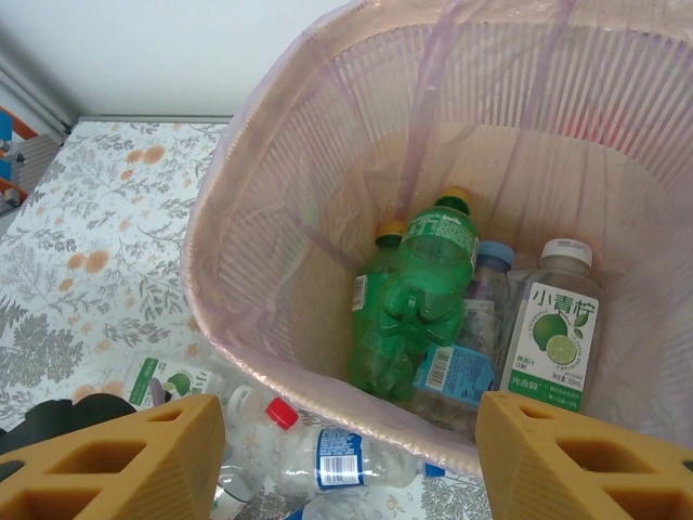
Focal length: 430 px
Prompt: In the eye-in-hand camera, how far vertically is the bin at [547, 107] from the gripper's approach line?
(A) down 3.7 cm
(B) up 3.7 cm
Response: (B)

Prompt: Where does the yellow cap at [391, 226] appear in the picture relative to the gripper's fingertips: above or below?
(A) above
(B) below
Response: (A)

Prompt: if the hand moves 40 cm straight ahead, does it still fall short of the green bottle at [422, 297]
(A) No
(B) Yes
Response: (A)

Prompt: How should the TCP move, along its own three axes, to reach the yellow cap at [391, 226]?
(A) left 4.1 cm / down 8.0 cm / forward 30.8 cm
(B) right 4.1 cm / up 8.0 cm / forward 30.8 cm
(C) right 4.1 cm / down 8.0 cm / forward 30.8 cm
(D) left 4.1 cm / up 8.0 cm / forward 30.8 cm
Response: (C)

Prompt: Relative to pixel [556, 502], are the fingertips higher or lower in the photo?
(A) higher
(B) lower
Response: (A)

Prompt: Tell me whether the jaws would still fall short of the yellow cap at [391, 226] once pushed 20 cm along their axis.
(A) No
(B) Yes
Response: (B)

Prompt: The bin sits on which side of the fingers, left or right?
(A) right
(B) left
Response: (A)

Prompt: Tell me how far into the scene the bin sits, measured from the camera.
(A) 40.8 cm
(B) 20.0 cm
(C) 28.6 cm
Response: (C)

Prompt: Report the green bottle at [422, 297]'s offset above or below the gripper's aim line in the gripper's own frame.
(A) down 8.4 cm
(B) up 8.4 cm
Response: (A)

